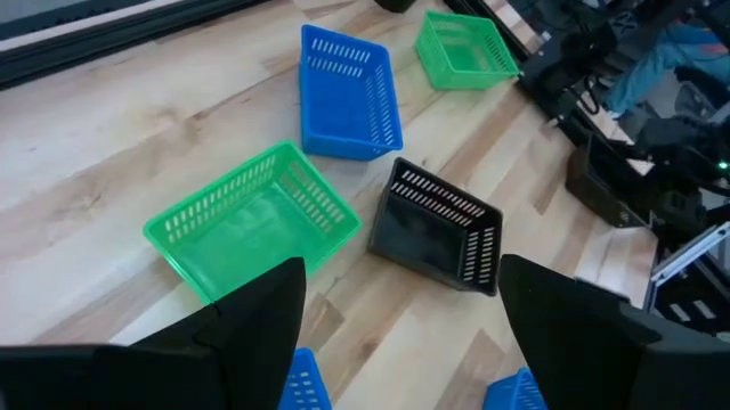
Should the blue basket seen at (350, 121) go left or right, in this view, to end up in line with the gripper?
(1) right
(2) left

1

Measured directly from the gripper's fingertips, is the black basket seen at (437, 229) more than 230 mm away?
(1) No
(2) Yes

2

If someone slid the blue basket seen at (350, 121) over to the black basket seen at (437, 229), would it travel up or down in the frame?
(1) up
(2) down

2

